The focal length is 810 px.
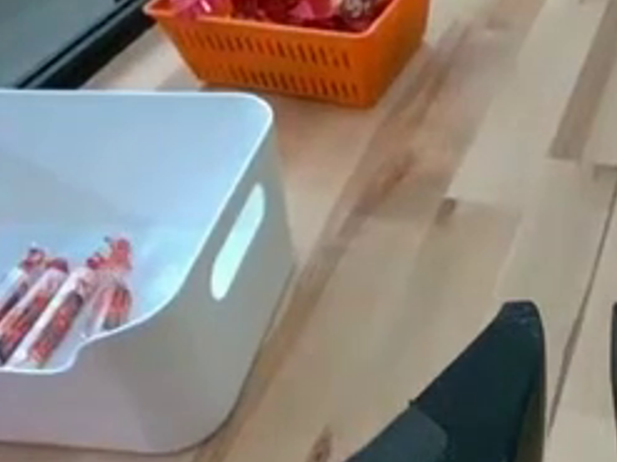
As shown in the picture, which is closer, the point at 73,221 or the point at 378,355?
the point at 378,355

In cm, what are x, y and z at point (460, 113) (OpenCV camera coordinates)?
(8.9, -6.9, 46.9)

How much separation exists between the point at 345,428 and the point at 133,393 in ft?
0.265

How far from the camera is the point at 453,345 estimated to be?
0.348 meters

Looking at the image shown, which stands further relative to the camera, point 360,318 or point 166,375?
point 360,318

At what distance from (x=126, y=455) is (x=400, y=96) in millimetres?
258

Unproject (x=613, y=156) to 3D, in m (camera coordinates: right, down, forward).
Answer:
(0.163, -0.040, 0.414)

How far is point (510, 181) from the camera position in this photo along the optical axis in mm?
416

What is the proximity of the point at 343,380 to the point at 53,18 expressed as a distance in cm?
263.8

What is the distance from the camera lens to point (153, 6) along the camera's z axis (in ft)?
1.697

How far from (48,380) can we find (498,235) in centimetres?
20.1

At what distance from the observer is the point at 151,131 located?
1.308 feet

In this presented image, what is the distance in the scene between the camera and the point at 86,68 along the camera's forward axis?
580 millimetres

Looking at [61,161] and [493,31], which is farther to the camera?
[493,31]

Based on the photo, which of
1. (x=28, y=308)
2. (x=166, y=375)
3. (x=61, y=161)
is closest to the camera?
(x=166, y=375)

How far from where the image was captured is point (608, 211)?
0.384m

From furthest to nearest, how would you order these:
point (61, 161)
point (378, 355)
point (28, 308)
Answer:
point (61, 161), point (28, 308), point (378, 355)

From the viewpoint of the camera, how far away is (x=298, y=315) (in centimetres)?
38.2

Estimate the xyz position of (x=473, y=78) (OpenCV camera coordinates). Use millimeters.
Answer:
(102, -95, 494)

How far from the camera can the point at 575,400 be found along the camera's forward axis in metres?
0.312

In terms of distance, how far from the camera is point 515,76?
1.598ft

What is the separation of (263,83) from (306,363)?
218 millimetres

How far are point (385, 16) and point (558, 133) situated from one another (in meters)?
0.119
